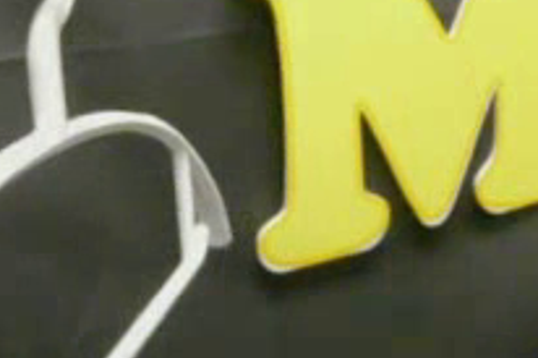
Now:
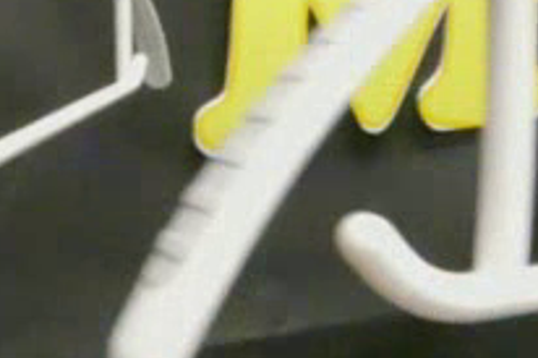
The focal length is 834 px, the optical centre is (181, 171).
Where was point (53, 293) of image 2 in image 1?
out of view
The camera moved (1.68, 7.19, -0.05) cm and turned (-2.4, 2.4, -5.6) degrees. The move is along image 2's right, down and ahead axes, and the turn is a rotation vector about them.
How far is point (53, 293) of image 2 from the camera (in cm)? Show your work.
Match in image 1: out of view, so can't triangulate
Estimated depth ≈ 58.8 cm
